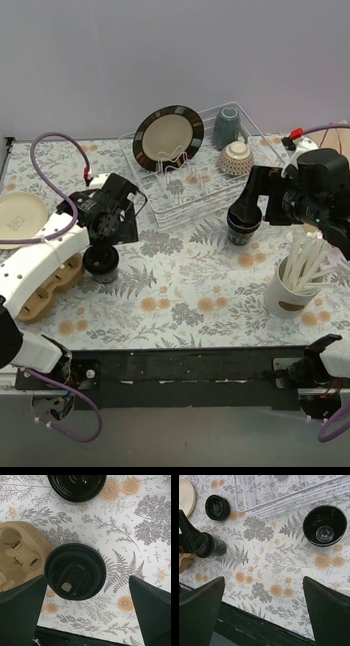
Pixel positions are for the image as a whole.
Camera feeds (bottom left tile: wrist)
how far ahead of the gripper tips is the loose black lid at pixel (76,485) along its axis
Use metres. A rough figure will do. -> approx. 0.15 m
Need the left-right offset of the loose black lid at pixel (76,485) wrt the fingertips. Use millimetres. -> 19 mm left
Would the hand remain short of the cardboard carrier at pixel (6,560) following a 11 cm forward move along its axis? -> no
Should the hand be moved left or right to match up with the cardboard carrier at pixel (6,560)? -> left
